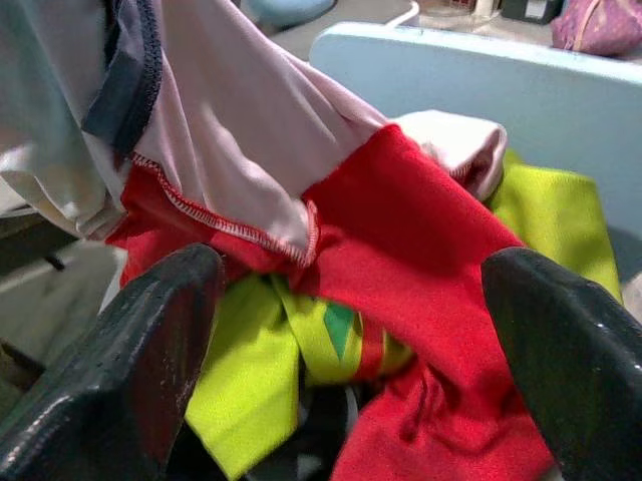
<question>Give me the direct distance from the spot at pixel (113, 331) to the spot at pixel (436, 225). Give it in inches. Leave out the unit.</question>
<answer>7</answer>
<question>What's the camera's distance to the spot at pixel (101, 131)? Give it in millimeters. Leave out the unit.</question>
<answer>169</answer>
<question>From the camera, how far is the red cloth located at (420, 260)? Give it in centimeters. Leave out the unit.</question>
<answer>22</answer>
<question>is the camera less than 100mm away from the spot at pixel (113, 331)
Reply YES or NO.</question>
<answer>YES</answer>
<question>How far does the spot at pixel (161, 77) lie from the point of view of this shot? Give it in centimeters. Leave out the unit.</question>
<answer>17</answer>
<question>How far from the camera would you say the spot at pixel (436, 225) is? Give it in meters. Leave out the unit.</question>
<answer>0.22</answer>
